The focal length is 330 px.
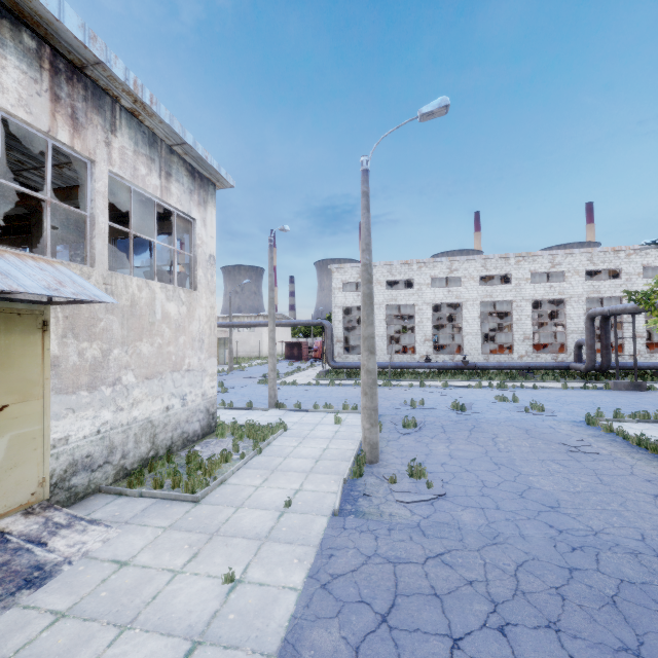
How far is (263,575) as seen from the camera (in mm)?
5035

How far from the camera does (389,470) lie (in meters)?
8.91

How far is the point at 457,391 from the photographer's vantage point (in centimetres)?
2148

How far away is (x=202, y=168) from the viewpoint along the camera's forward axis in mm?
12102

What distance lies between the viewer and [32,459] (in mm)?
6496

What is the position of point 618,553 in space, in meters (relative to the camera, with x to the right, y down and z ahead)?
(4.74, 3.68, 5.39)

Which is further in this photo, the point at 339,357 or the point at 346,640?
the point at 339,357

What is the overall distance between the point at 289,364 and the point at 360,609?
38534mm

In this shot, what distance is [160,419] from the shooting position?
10.0 meters

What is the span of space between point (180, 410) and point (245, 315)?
50.0m

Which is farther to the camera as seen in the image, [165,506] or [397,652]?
[165,506]

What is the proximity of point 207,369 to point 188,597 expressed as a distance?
8574 millimetres

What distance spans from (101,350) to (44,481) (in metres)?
2.94

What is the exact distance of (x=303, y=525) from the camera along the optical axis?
6.34m

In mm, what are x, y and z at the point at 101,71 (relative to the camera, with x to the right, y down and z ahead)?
(-5419, -6128, 7828)

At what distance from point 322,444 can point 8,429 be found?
7907mm

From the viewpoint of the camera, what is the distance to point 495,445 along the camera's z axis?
10.8m

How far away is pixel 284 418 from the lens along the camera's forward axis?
584 inches

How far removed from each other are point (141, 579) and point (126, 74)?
35.8ft

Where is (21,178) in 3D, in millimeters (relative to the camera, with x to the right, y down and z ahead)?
(-11860, -5801, 12672)

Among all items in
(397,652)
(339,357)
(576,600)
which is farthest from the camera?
(339,357)

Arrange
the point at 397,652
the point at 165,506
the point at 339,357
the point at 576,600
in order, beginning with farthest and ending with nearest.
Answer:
1. the point at 339,357
2. the point at 165,506
3. the point at 576,600
4. the point at 397,652

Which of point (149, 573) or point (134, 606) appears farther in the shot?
point (149, 573)
